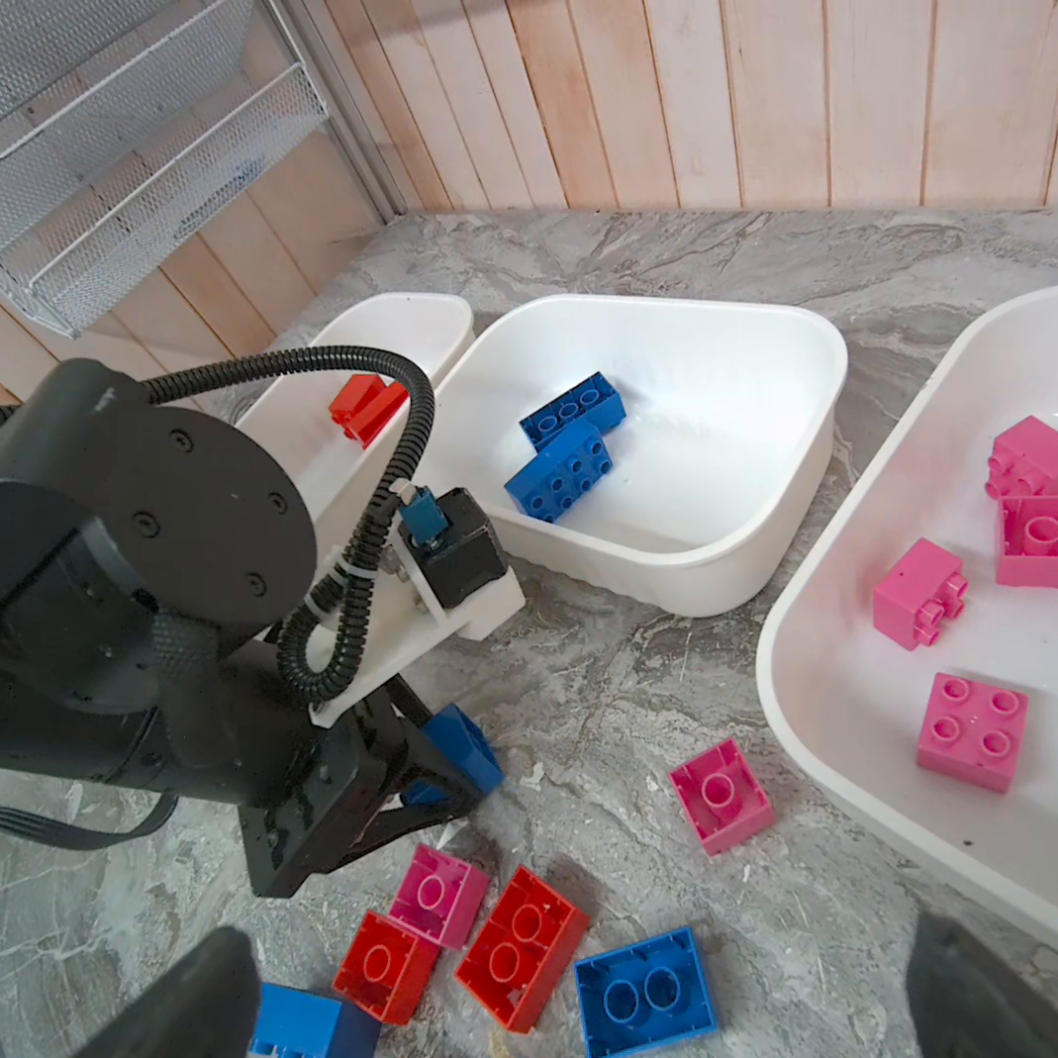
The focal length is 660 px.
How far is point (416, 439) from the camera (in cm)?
23.3
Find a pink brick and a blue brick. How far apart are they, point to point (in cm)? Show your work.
Pink brick: pixel (970, 727), depth ≈ 25.1 cm
Blue brick: pixel (647, 1008), depth ≈ 24.5 cm
Gap in the image plane ≈ 15.6 cm
Depth gap = 25.1 - 24.5 = 0.6 cm
Distance = √(gap in the image plane² + depth gap²) = √(15.6² + 0.6²) = 15.6 cm
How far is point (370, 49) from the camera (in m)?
0.701
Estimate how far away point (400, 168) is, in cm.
80.8
